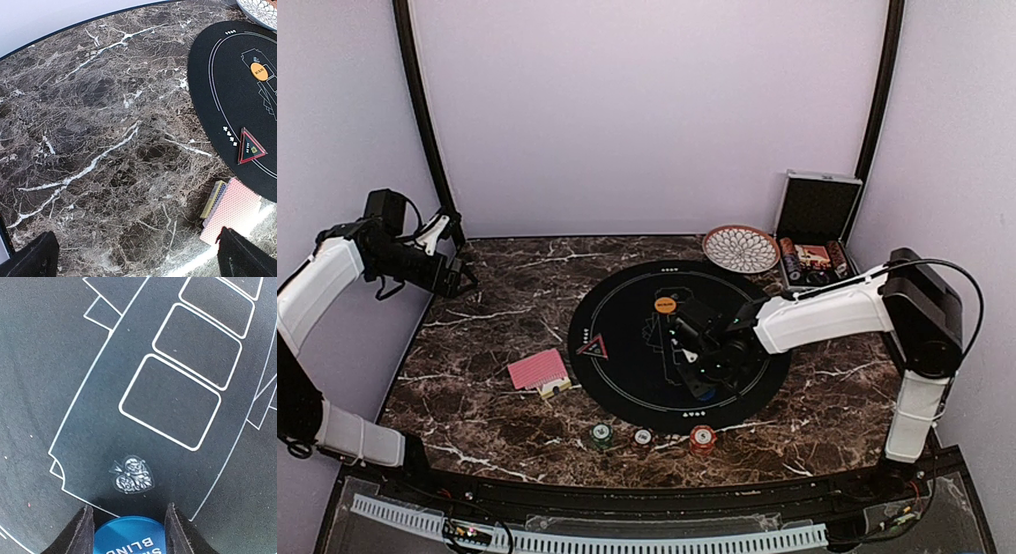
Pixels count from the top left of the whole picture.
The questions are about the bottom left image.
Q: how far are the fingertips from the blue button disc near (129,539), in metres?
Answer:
0.013 metres.
